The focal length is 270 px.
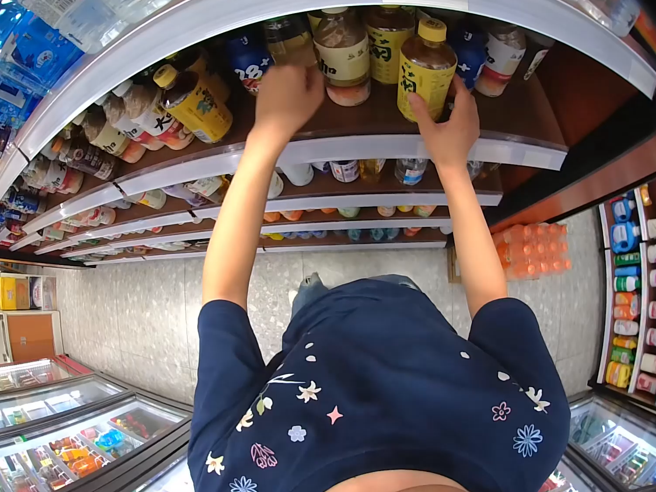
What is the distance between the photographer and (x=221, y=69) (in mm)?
350

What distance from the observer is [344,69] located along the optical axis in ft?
0.933

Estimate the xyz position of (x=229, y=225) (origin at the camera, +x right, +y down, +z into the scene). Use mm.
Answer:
(-113, -25, 294)

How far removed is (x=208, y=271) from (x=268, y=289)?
4.209 feet

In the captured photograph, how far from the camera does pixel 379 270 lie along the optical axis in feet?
4.892

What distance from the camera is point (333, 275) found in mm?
1483

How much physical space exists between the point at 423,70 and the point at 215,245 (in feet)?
1.038

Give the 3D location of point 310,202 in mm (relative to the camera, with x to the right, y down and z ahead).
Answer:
(-60, -151, 928)

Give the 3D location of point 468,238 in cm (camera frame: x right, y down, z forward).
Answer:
(20.0, -1.3, 34.5)

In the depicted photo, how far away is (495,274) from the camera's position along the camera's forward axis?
33.7cm

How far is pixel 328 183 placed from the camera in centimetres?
69.2

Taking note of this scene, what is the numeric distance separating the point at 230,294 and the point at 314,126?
26.5cm

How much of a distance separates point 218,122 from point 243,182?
150mm

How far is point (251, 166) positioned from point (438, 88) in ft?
0.785

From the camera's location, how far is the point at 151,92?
0.929 feet

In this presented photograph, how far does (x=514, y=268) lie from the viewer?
0.742 meters

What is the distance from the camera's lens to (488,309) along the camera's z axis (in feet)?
1.085
